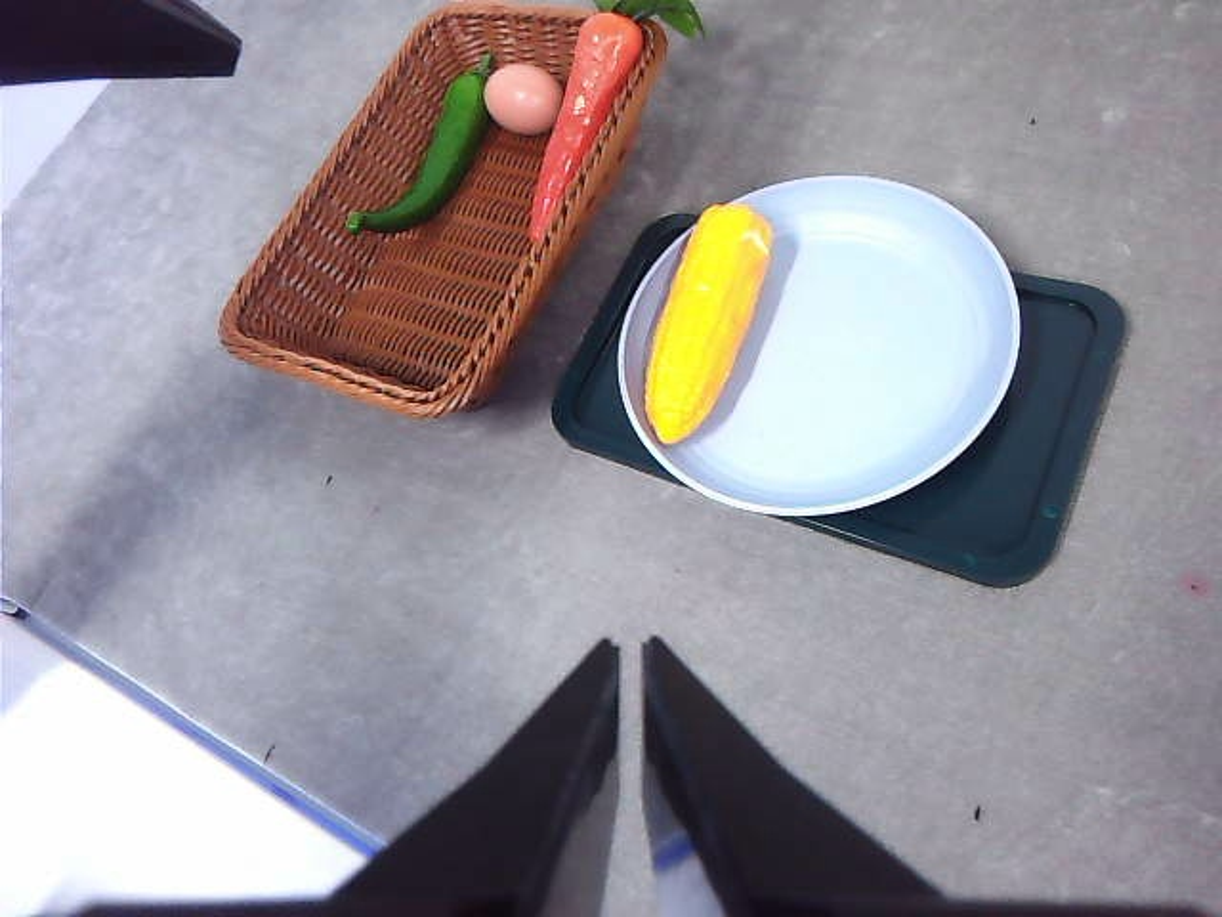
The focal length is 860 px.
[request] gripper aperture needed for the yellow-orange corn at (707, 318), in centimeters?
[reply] For the yellow-orange corn at (707, 318), the width is 4.5 cm.
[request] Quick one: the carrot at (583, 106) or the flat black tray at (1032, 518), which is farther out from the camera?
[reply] Between the flat black tray at (1032, 518) and the carrot at (583, 106), the more distant from the lens is the carrot.
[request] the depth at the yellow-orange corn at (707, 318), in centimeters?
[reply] Measured from the camera, the yellow-orange corn at (707, 318) is 43.6 cm away.
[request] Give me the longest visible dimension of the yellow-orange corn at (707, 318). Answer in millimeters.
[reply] In real life, the yellow-orange corn at (707, 318) is about 134 mm long.
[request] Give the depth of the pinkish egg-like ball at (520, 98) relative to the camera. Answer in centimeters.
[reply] The pinkish egg-like ball at (520, 98) is at a depth of 55.4 cm.
